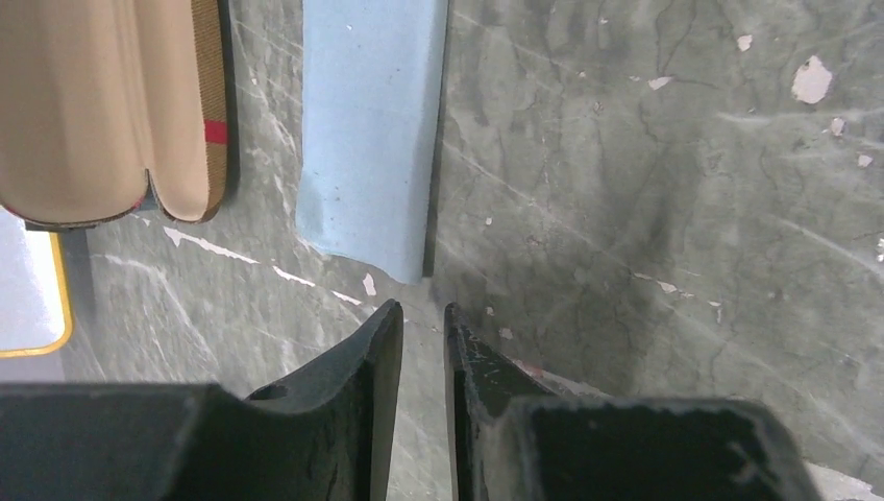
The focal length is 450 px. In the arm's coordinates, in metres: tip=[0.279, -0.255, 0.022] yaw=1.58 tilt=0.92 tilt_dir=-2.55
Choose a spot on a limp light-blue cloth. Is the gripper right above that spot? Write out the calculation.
Limp light-blue cloth: at (372, 41)
Spot straight below the gripper: (439, 300)
Error right in the image ≈ -0.024 m
Error up in the image ≈ 0.088 m
Image right, in the arm's axes = (cos(yaw), sin(yaw)) = (cos(1.58), sin(1.58)) = (-0.009, 1.000)
Image up, in the arm's axes = (-sin(yaw), cos(yaw)) = (-1.000, -0.009)
Move = error right × image right + error up × image up = -0.024 × (-0.009, 1.000) + 0.088 × (-1.000, -0.009) = (-0.088, -0.025) m
Target = tip + move = (0.279, -0.255) + (-0.088, -0.025) = (0.191, -0.280) m
Length of the move = √((-0.088)² + (-0.025)²) = 0.091 m
Lined up (within 0.02 m)? 0.091 ≥ 0.02, so no
